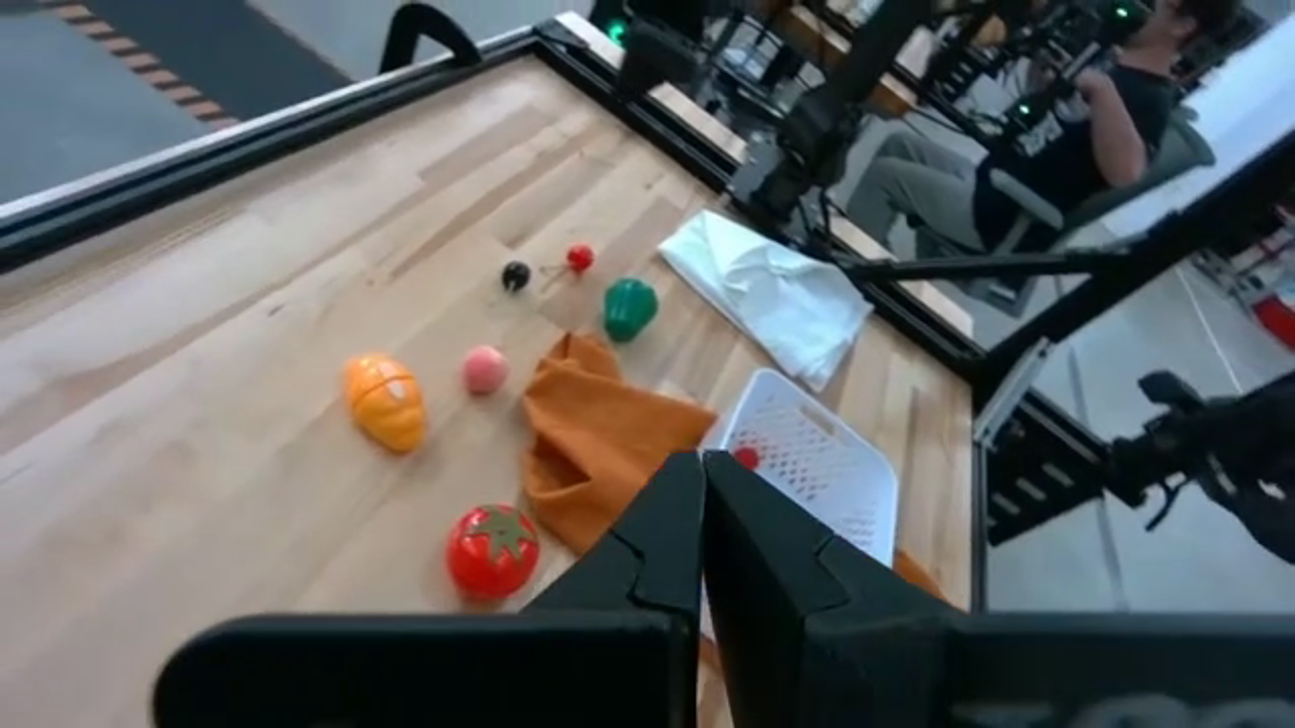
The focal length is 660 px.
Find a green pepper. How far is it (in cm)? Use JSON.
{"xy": [632, 296], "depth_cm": 57.9}
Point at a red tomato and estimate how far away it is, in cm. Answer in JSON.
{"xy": [492, 549], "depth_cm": 37.1}
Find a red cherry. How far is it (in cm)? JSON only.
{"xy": [581, 253], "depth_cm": 61.8}
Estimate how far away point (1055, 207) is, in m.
1.735
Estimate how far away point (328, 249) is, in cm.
49.7
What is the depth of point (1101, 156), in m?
1.665
